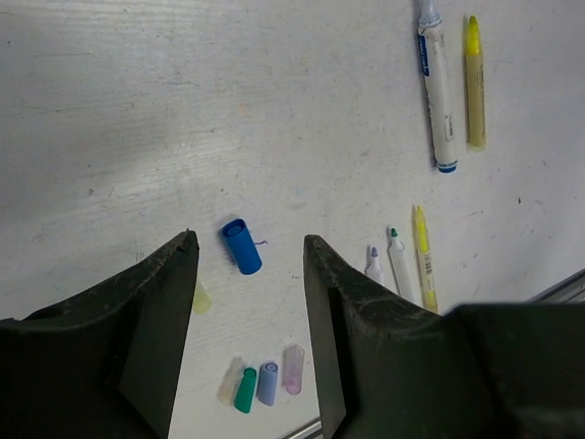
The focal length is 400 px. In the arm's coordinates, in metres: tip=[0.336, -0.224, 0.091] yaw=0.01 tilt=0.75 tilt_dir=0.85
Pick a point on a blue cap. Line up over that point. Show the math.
Blue cap: at (235, 232)
Going straight down, the gripper lands at: (177, 187)
Offset right in the image ≈ 0.028 m
Offset up in the image ≈ -0.029 m
Image right, in the arm's axes = (cos(yaw), sin(yaw)) = (cos(0.01), sin(0.01)) = (1.000, 0.010)
Image up, in the arm's axes = (-sin(yaw), cos(yaw)) = (-0.010, 1.000)
Move = offset right × image right + offset up × image up = 0.028 × (1.000, 0.010) + (-0.029) × (-0.010, 1.000) = (0.028, -0.029) m
Target = tip + move = (0.336, -0.224) + (0.028, -0.029) = (0.364, -0.253) m
Length of the move = √(0.028² + (-0.029)²) = 0.040 m
Lined up before moving (within 0.02 m)? 0.040 ≥ 0.02, so no
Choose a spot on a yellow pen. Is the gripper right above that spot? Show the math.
Yellow pen: at (475, 85)
Going straight down, the gripper lands at: (177, 187)
Offset right in the image ≈ 0.226 m
Offset up in the image ≈ 0.045 m
Image right, in the arm's axes = (cos(yaw), sin(yaw)) = (cos(0.01), sin(0.01)) = (1.000, 0.010)
Image up, in the arm's axes = (-sin(yaw), cos(yaw)) = (-0.010, 1.000)
Move = offset right × image right + offset up × image up = 0.226 × (1.000, 0.010) + 0.045 × (-0.010, 1.000) = (0.226, 0.047) m
Target = tip + move = (0.336, -0.224) + (0.226, 0.047) = (0.562, -0.177) m
Length of the move = √(0.226² + 0.047²) = 0.231 m
Lined up (within 0.02 m)? 0.231 ≥ 0.02, so no
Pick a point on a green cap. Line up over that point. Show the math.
Green cap: at (246, 388)
Going straight down, the gripper lands at: (177, 187)
Offset right in the image ≈ 0.037 m
Offset up in the image ≈ -0.155 m
Image right, in the arm's axes = (cos(yaw), sin(yaw)) = (cos(0.01), sin(0.01)) = (1.000, 0.010)
Image up, in the arm's axes = (-sin(yaw), cos(yaw)) = (-0.010, 1.000)
Move = offset right × image right + offset up × image up = 0.037 × (1.000, 0.010) + (-0.155) × (-0.010, 1.000) = (0.039, -0.155) m
Target = tip + move = (0.336, -0.224) + (0.039, -0.155) = (0.375, -0.379) m
Length of the move = √(0.039² + (-0.155)²) = 0.160 m
Lined up before moving (within 0.02 m)? 0.160 ≥ 0.02, so no
